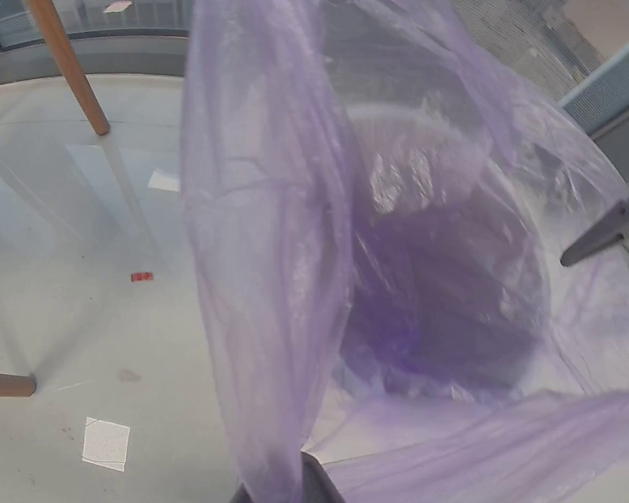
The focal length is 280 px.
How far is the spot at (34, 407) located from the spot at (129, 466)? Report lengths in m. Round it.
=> Roughly 0.16 m
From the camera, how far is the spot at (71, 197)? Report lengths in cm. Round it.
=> Roughly 33 cm
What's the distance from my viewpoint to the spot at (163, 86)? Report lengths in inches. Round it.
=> Roughly 18 in
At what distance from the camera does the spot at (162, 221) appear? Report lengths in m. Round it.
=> Roughly 0.36 m
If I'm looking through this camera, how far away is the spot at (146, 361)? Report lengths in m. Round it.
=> Roughly 0.29 m
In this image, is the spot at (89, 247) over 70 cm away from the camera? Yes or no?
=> No
